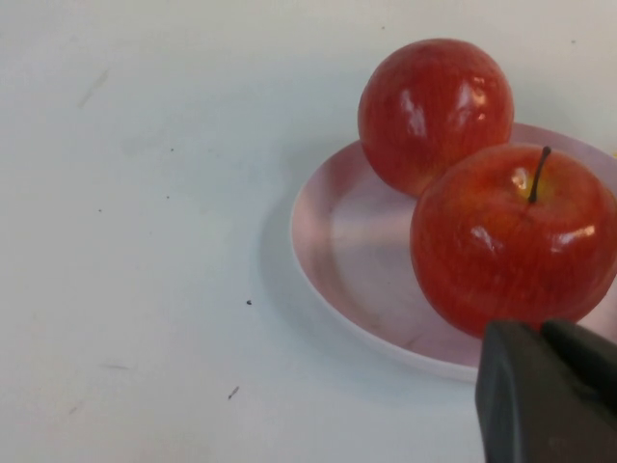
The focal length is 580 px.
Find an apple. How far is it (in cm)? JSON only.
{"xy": [436, 103], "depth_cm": 27.0}
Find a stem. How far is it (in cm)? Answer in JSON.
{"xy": [532, 200], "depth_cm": 21.7}
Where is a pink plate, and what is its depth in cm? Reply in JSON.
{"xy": [350, 219], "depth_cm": 32.7}
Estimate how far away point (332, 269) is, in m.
0.300
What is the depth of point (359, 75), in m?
0.455
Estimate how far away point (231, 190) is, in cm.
35.9
